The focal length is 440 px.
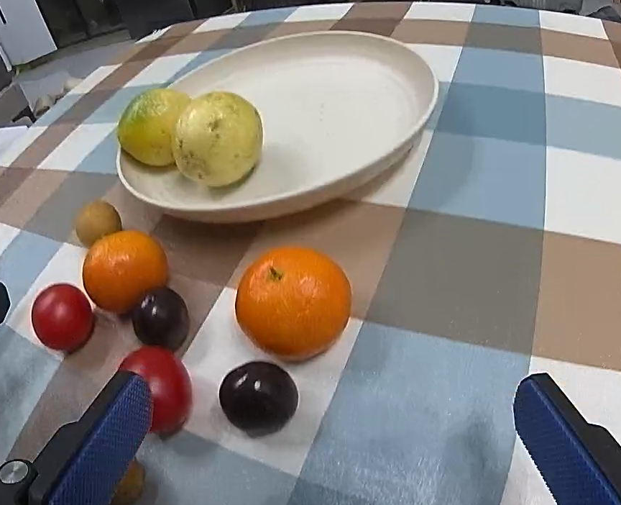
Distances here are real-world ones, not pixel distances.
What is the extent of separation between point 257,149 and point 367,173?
0.223 ft

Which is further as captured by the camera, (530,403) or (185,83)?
(185,83)

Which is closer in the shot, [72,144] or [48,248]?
[48,248]

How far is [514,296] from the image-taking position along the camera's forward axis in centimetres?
16.8

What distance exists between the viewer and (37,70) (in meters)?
2.699

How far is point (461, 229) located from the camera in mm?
198

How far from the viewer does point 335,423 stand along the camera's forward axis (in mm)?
151

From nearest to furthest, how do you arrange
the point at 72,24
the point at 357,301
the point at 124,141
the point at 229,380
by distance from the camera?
the point at 229,380, the point at 357,301, the point at 124,141, the point at 72,24

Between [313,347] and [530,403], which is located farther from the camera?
[313,347]

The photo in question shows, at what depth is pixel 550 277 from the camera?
17.0 centimetres

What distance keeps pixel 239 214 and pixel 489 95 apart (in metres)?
0.189

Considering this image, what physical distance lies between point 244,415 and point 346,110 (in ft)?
0.676

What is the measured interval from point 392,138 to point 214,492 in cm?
20.4

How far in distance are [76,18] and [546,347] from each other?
323.1 centimetres

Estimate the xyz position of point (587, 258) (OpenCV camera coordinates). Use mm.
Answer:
(124, 3, 170)

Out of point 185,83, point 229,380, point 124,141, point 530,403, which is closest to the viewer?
point 530,403

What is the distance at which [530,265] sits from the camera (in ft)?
0.576

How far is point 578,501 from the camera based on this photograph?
0.066m

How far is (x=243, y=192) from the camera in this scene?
24.5 cm

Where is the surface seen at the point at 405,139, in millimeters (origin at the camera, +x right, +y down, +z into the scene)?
(46, -55, 206)

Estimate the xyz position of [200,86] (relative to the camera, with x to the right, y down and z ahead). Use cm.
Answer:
(-8.8, -13.0, 32.4)

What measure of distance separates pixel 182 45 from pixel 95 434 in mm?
499

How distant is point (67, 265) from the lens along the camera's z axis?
247 mm
